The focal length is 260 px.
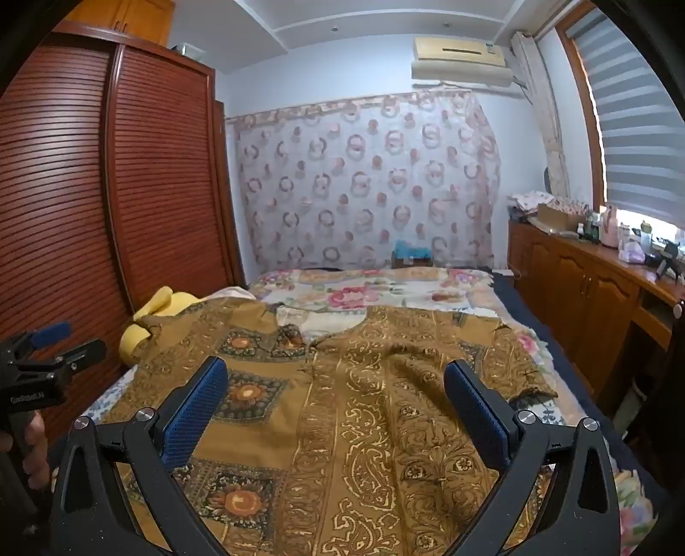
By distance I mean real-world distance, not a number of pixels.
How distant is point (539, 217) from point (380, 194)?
1.29 meters

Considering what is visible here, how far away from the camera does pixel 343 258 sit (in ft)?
7.54

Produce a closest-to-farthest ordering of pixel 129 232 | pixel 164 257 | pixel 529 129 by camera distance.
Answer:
pixel 129 232 → pixel 164 257 → pixel 529 129

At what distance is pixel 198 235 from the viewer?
1.19 meters

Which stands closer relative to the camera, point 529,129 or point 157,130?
point 157,130

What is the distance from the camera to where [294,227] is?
2288 mm

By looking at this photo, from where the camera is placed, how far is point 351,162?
2.02 metres

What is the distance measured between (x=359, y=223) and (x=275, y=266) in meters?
0.89

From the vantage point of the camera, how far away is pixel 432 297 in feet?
3.89

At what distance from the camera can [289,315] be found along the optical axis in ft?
1.73

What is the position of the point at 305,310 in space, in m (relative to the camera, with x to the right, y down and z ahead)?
(-0.063, 0.057, 0.538)

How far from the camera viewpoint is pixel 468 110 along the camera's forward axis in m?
1.63

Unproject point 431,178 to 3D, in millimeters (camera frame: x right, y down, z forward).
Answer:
(786, -855, 1932)

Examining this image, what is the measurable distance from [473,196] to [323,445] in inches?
86.30

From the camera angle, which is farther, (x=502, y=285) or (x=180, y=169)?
(x=502, y=285)

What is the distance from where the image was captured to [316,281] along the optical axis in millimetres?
1524

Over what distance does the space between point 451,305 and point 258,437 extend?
3.397 ft
